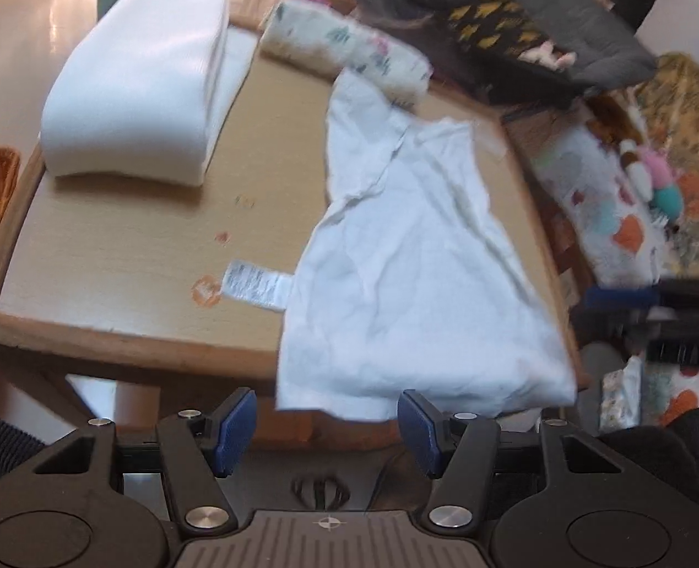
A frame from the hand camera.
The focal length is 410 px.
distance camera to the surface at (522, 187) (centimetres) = 47.3
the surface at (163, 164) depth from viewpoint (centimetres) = 22.3
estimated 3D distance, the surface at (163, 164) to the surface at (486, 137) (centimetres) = 40.5
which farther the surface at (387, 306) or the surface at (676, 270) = surface at (676, 270)
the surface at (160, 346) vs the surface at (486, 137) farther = surface at (486, 137)
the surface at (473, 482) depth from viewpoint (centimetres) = 7.1
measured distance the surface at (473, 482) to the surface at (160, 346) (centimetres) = 18.0
